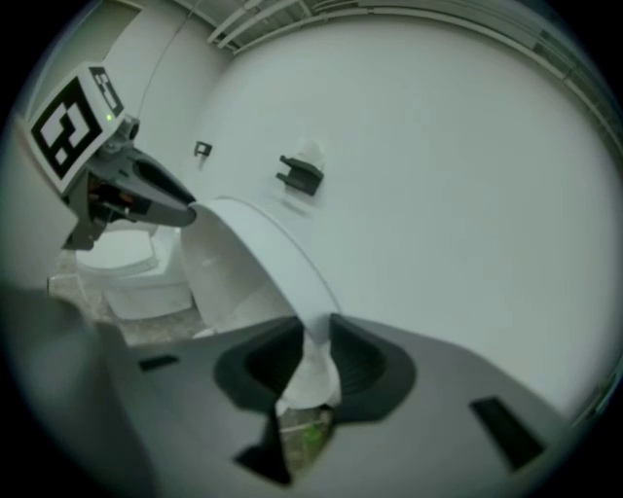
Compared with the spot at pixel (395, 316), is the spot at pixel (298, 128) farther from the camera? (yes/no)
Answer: yes
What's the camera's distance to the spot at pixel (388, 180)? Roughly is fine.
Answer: 45 cm
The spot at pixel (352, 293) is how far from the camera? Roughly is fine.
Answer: 52 cm
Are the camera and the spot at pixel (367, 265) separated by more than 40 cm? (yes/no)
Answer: yes
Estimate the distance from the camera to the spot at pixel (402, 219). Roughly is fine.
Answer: 44 cm
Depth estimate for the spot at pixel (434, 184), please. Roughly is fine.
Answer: 38 cm
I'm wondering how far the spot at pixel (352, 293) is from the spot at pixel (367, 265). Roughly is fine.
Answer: 12 cm
